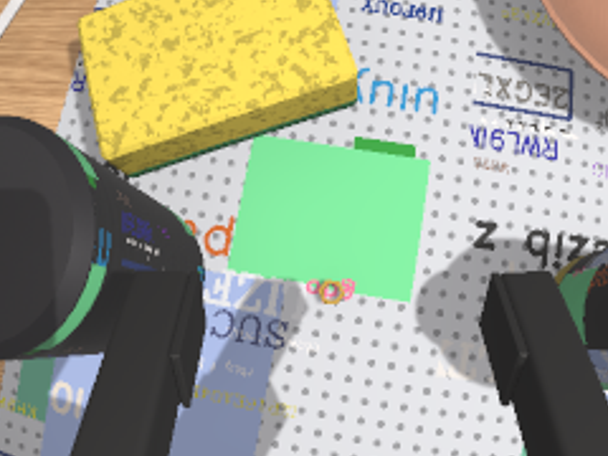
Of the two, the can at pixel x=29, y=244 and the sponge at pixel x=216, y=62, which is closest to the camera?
The can

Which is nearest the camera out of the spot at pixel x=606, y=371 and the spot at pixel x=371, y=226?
The spot at pixel x=606, y=371

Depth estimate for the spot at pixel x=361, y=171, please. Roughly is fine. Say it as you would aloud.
Twenty-six centimetres

